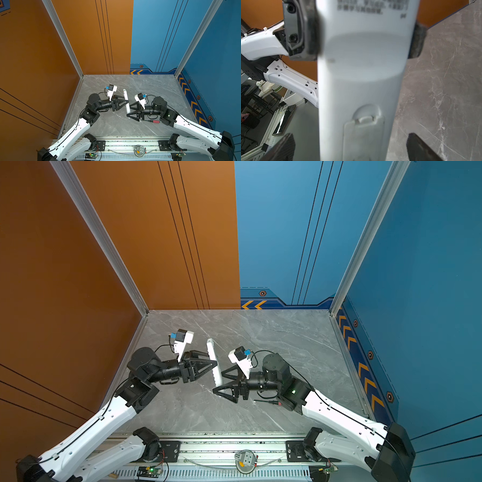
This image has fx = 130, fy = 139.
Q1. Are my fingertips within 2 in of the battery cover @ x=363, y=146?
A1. yes

